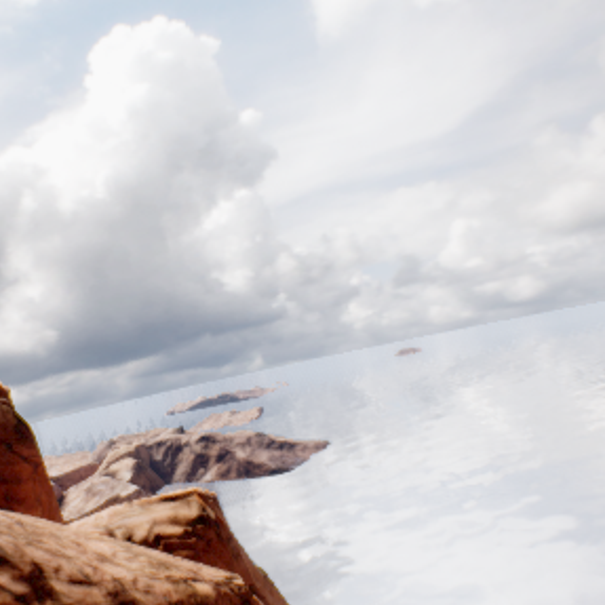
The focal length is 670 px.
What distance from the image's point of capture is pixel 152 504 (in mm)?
38334

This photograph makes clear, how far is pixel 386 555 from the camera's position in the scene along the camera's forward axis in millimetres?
79022

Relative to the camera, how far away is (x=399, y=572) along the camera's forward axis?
73.4 meters

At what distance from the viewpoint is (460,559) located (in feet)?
244

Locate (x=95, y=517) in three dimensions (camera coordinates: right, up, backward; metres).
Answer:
(-11.97, -12.45, -36.59)

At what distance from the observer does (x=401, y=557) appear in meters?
77.6

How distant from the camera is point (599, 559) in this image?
226 feet

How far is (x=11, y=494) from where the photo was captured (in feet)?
61.2

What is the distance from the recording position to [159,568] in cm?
1555

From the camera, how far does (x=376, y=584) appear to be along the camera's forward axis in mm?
71051

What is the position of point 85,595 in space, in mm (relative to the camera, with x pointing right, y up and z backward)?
(-4163, -5605, -12046)

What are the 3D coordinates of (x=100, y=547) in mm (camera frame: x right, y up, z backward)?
(-4958, -5973, -15456)

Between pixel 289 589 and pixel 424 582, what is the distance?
14373mm
